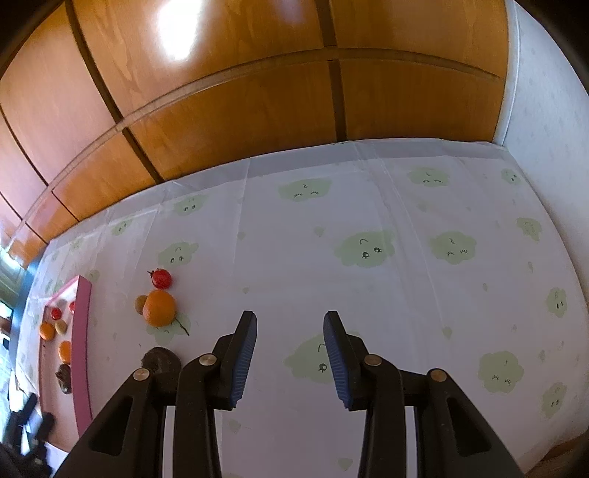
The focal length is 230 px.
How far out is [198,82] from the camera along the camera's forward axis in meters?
0.254

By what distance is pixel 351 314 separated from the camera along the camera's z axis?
0.194 metres

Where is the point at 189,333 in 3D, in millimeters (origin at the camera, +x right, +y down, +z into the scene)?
(-106, 80, 211)

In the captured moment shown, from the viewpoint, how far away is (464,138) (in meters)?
0.311

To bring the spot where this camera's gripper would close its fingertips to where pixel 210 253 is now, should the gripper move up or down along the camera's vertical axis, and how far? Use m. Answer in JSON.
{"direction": "up", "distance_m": 0.040}

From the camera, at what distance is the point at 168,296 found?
0.700 feet

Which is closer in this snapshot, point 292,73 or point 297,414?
point 297,414

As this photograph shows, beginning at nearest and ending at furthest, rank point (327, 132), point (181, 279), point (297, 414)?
point (297, 414) → point (181, 279) → point (327, 132)

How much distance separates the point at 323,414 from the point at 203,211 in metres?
0.290

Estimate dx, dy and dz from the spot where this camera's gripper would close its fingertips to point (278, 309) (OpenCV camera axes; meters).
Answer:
(-0.012, 0.013, 0.080)

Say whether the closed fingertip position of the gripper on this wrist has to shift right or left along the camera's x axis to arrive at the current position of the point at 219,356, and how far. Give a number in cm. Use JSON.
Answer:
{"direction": "left", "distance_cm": 2.8}

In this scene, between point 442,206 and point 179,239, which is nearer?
point 442,206

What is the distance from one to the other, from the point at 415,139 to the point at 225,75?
13.14 inches

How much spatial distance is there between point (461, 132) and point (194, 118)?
503 millimetres

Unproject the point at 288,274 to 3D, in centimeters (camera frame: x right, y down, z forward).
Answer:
(-0.2, 1.7, 22.8)

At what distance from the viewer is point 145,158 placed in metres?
0.356

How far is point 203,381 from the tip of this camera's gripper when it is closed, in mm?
73

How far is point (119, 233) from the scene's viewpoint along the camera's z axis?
0.332 meters

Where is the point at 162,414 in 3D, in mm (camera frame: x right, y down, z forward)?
(-44, 55, 55)

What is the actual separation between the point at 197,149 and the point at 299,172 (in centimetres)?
20.5

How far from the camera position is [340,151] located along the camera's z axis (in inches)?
12.77

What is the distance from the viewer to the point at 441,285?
0.614 feet

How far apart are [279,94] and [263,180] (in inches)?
5.77

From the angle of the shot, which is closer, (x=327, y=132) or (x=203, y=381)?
(x=203, y=381)

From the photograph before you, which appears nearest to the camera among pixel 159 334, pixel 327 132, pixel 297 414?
pixel 297 414

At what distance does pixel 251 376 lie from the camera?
0.178 metres

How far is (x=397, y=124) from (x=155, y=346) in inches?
19.39
